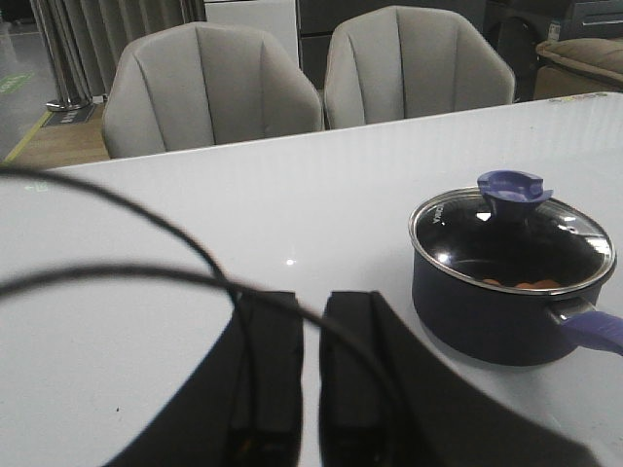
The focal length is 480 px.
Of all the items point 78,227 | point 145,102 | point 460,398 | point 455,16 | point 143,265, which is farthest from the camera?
point 455,16

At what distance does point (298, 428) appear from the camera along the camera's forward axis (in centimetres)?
8.3

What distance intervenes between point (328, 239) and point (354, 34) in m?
0.725

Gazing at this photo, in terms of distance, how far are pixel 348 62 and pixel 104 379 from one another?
0.908m

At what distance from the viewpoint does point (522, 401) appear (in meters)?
0.390

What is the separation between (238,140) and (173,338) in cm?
73.8

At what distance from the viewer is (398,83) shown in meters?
1.218

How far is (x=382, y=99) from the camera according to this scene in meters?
1.204

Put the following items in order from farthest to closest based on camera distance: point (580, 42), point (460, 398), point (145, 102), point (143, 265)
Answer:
1. point (580, 42)
2. point (145, 102)
3. point (143, 265)
4. point (460, 398)

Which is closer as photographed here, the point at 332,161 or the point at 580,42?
the point at 332,161

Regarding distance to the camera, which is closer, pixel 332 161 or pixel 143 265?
pixel 143 265

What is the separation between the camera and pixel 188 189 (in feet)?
2.450

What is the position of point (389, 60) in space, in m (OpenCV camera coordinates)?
(0.193, -0.380, 1.198)

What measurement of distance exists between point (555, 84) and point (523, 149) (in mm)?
1154

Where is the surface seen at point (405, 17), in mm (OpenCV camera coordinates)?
(232, -488, 1199)

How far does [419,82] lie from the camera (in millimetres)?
1218

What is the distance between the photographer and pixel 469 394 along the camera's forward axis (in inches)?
3.18

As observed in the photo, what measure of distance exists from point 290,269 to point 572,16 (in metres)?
1.744

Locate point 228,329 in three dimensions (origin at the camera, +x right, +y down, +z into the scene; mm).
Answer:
(-18, 25, 103)

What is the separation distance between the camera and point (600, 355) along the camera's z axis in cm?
42.6

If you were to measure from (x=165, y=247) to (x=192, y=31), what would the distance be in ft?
2.200

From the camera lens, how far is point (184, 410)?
0.258 ft

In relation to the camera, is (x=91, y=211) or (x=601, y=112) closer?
(x=91, y=211)
